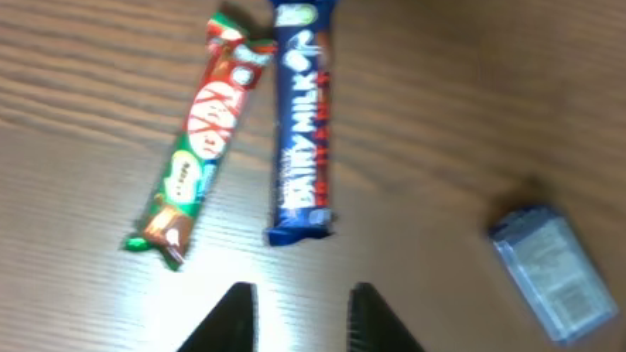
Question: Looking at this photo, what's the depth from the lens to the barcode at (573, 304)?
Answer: 10.3 in

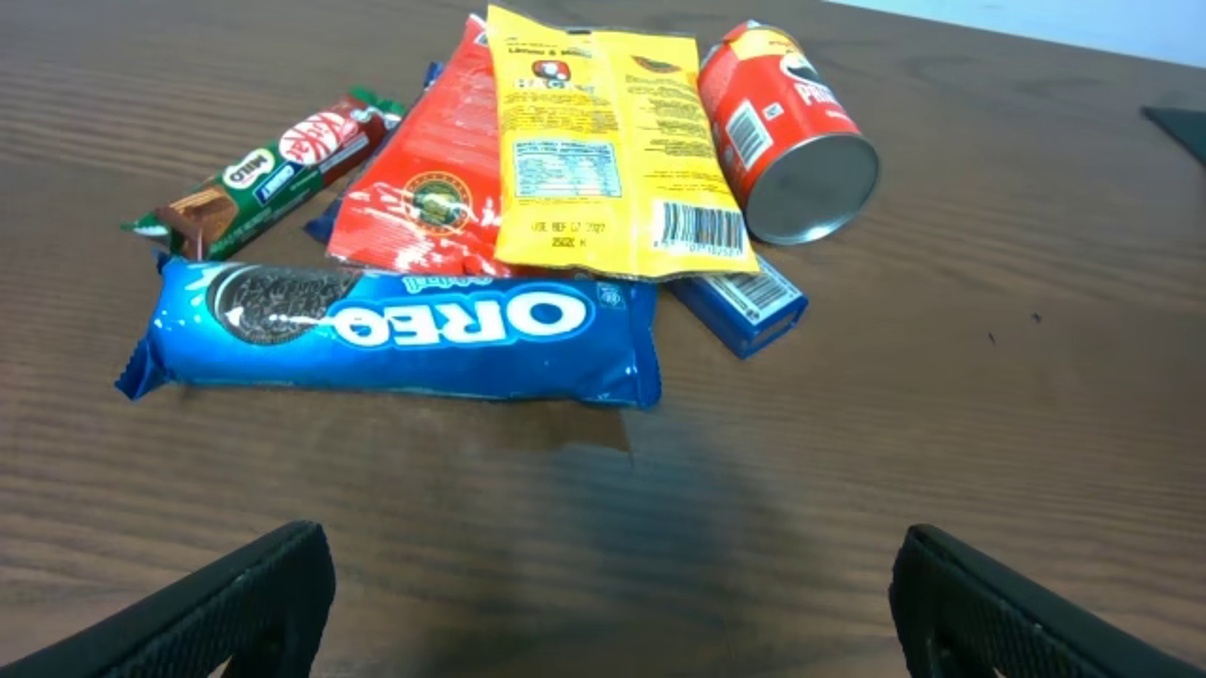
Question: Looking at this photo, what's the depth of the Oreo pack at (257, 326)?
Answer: 7.9 in

